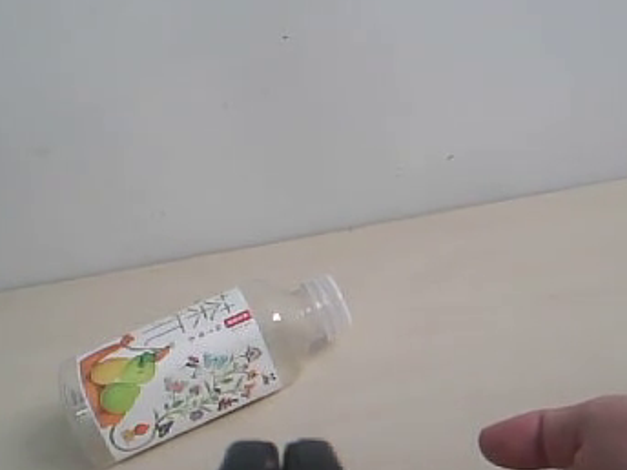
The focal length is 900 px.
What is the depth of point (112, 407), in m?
0.480
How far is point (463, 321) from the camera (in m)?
0.498
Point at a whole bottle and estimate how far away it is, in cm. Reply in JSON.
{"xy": [186, 372], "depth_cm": 47.8}
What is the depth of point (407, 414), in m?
0.448
